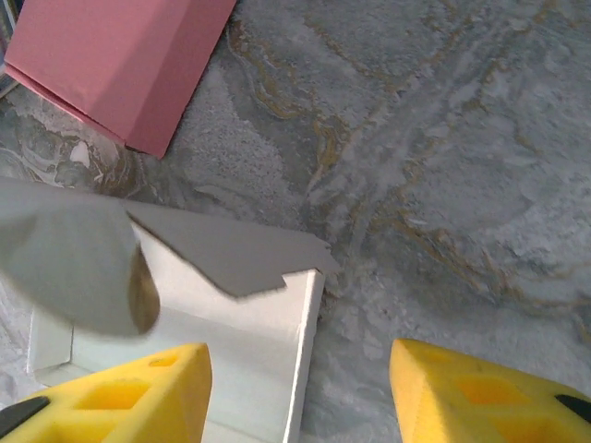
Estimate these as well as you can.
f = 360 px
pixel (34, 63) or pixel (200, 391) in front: Pixel (200, 391)
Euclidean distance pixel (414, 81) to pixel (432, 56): 16 mm
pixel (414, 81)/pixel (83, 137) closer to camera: Pixel (414, 81)
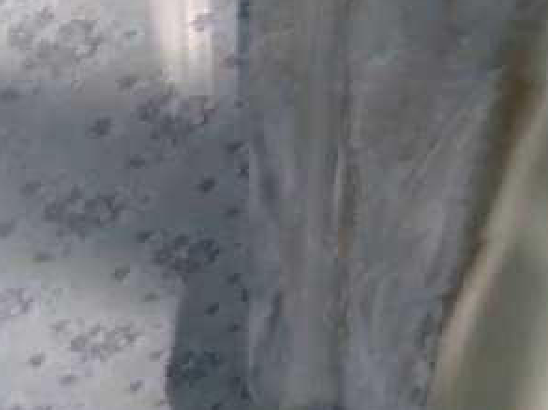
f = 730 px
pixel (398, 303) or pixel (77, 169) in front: Pixel (398, 303)
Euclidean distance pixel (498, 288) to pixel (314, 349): 193 mm
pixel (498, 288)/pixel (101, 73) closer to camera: Pixel (498, 288)
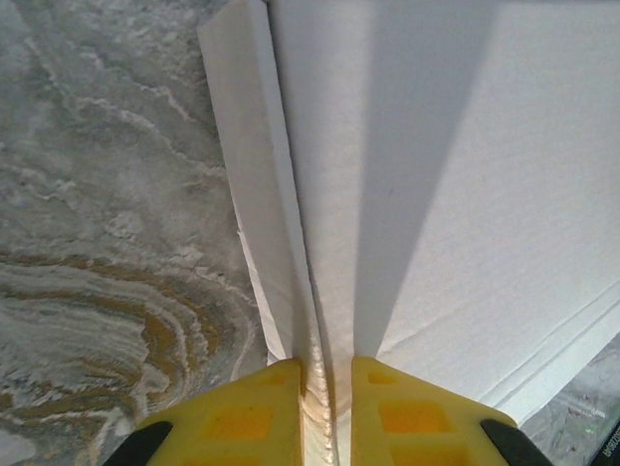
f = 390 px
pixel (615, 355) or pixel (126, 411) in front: Pixel (126, 411)
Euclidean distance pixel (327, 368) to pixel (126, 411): 48 mm
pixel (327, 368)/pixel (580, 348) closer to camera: Pixel (327, 368)
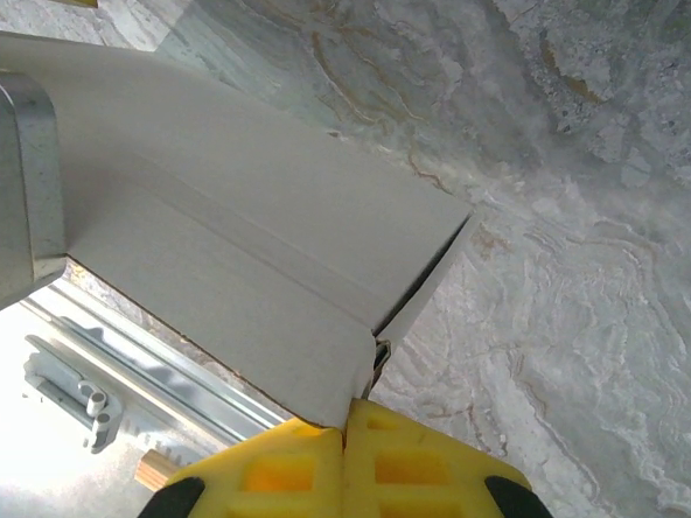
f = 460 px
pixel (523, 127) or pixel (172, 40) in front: Pixel (523, 127)
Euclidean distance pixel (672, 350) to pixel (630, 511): 108 mm
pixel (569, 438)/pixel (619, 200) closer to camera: Pixel (619, 200)
